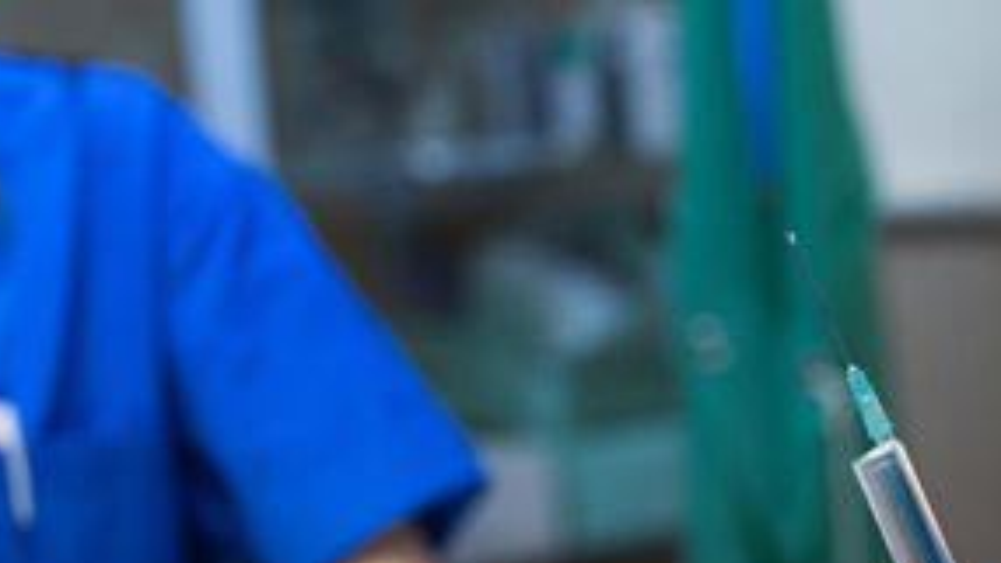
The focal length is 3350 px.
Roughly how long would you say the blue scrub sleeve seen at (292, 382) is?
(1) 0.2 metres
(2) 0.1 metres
(1) 0.2 metres
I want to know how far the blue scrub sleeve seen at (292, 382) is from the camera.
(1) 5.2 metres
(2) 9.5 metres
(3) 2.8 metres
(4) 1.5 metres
(4) 1.5 metres
